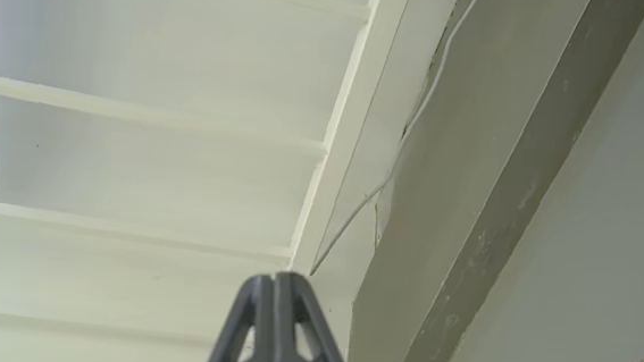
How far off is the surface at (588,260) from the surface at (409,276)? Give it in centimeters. 29.8 centimetres
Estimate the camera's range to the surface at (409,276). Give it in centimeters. 90.4 centimetres
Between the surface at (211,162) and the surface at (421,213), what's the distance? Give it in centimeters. 39.5 centimetres
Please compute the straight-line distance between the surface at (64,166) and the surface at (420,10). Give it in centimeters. 67.8 centimetres
